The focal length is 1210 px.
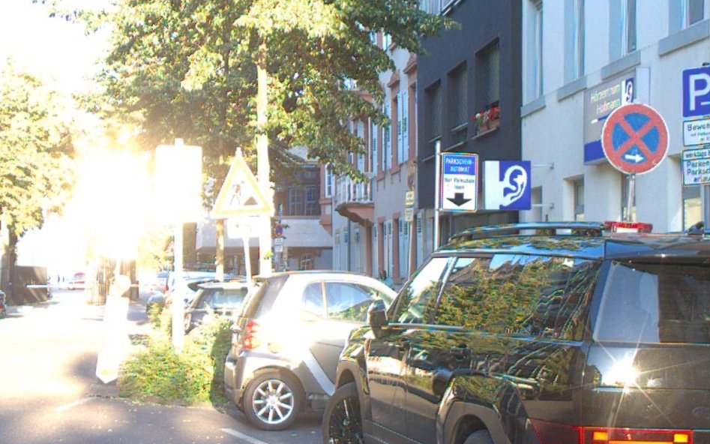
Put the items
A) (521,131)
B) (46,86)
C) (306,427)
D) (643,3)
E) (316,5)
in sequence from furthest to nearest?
(46,86), (521,131), (643,3), (316,5), (306,427)

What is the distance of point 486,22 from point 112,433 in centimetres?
1548

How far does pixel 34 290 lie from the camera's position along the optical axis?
72.5 metres

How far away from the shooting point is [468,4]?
86.2ft

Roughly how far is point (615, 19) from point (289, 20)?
18.2 feet

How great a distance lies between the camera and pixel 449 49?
2799 cm

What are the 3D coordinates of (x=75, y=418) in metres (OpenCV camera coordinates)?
(-3.00, 2.01, 12.74)

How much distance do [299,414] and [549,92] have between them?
36.2 feet

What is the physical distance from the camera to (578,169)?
65.5ft

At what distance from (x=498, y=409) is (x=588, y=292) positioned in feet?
2.91

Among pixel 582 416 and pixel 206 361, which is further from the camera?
pixel 206 361

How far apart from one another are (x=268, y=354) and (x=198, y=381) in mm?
2975

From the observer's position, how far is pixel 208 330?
699 inches

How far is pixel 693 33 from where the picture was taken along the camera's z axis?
620 inches

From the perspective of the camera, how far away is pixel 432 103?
30.7m

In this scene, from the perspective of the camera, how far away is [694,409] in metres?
5.31

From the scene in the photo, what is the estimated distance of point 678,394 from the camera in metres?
5.27

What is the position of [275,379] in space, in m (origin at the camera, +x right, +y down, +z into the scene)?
(-0.80, 1.51, 12.11)

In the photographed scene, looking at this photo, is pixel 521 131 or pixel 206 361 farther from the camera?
pixel 521 131

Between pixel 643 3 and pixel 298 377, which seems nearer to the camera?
pixel 298 377

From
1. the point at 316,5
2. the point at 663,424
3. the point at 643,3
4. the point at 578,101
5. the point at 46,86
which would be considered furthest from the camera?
the point at 46,86

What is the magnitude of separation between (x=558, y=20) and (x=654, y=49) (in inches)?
167

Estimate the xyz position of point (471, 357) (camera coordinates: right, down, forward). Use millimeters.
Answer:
(622, 693, 6552)
